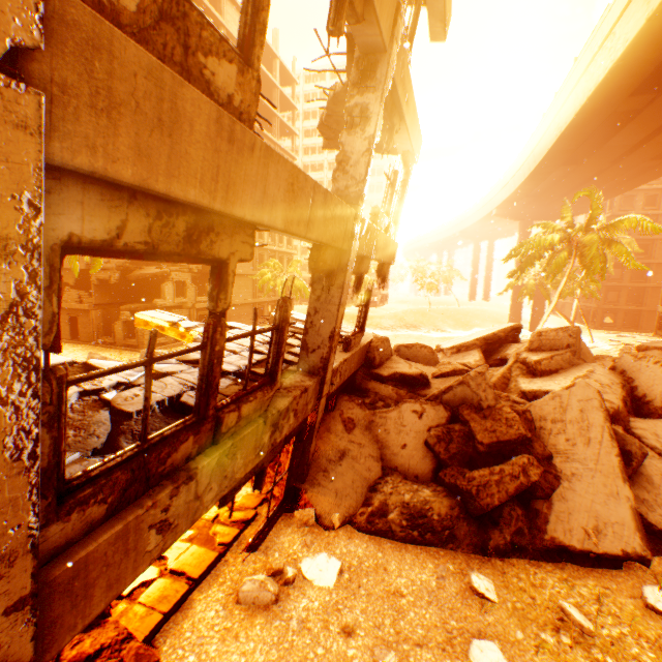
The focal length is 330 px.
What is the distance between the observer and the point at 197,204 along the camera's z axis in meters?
2.30

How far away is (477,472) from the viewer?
618 centimetres

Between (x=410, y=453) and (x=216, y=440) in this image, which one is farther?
(x=410, y=453)

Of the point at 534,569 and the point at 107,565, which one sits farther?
the point at 534,569

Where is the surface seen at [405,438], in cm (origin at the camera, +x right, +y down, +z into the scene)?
(171, 244, 755)

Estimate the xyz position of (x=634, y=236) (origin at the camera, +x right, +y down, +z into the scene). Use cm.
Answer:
(4013, -1251, 4375)

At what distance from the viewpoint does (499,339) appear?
15.0 meters

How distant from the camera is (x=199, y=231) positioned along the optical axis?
2.55 meters

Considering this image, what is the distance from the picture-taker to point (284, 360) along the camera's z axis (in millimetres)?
6988

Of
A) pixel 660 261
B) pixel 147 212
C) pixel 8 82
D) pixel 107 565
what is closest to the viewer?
pixel 8 82

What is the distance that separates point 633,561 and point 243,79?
892 centimetres

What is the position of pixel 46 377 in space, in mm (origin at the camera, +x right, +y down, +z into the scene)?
(-1550, 250, 1800)

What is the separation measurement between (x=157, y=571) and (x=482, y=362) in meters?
12.6

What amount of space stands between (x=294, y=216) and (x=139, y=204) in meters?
1.87

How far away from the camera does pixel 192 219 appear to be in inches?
97.3

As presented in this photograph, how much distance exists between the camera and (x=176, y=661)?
388cm

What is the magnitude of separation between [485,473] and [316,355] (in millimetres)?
3799

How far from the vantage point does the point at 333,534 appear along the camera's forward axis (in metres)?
5.96

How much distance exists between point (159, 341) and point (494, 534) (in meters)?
26.0

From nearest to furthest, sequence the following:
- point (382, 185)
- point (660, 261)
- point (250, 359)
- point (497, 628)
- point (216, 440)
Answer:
1. point (216, 440)
2. point (250, 359)
3. point (497, 628)
4. point (660, 261)
5. point (382, 185)

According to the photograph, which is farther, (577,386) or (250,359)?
(577,386)

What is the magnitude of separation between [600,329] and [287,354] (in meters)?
55.1

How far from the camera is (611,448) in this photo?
6.39m
